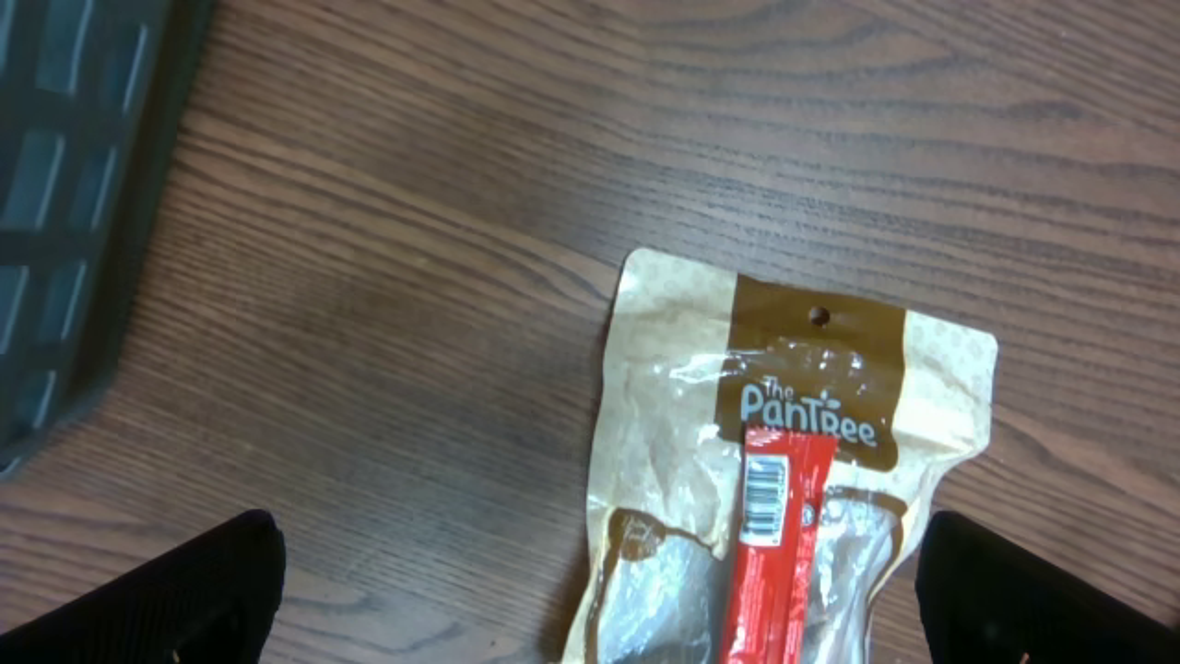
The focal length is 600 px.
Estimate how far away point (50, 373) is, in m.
0.186
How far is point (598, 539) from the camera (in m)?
0.239
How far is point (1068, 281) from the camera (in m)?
0.239
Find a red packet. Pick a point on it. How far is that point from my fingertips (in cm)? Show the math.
Where the fingertips would meet: pixel (585, 545), depth ≈ 9.5 cm
Red packet: pixel (788, 458), depth ≈ 21.3 cm
Ahead = object depth - fingertip depth = 21.3 - 9.5 = 11.8 cm
Right of the fingertips ≈ 7.1 cm
Down from the fingertips ≈ 1.1 cm
Distance = sqrt(ahead^2 + right^2 + down^2) = sqrt(11.8^2 + 7.1^2 + 1.1^2) = 13.8 cm
